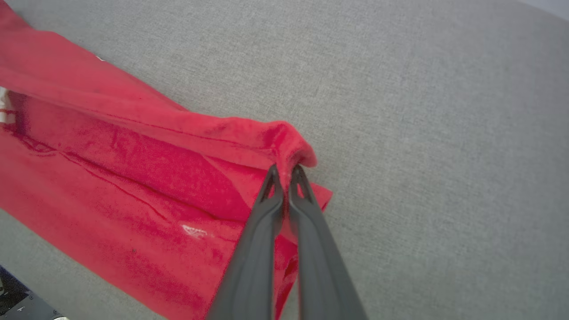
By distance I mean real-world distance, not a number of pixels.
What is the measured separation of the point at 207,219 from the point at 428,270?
0.164 metres

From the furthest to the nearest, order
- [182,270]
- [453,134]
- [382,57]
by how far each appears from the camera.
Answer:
[382,57] > [453,134] > [182,270]

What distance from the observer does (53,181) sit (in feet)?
0.571

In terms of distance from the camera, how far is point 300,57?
202 mm

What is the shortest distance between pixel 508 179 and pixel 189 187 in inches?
10.02

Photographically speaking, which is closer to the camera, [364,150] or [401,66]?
[364,150]

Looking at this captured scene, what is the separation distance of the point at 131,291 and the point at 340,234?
0.162m

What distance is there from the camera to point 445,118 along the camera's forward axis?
181 mm

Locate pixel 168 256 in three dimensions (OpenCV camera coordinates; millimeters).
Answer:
(-84, 73, 158)

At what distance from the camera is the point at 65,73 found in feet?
0.646

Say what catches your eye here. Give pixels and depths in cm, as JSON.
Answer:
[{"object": "garment", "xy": [111, 177], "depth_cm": 17.4}]

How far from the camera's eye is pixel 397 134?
6.99 inches

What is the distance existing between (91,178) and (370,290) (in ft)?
0.764

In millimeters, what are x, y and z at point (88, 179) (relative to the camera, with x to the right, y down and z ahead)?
(-160, 18, 174)

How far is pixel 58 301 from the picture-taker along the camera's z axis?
0.547 ft

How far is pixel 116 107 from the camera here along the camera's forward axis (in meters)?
0.180

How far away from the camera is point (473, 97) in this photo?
0.616 feet

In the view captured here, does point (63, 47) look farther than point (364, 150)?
Yes
